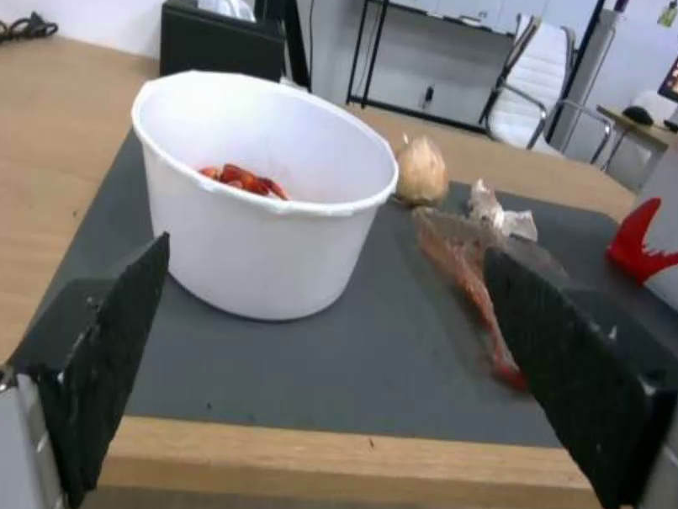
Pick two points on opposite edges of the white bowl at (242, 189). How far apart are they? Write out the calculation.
Actual span: about 18.1 cm
Edges: (139, 139), (361, 248)
Apparent span = sqrt((361 - 139)^2 + (248 - 139)^2) = 247 px
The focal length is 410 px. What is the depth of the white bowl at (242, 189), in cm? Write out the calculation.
Depth = focal length * actual span / apparent span = 410 * 18.1 / 247 = 30.0 cm
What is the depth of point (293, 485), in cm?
25.9
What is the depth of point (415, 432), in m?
0.290
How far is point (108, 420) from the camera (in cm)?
9.3
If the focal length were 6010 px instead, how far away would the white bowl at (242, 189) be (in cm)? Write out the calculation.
Depth = focal length * actual span / apparent span = 6010 * 18.1 / 247 = 440.4 cm
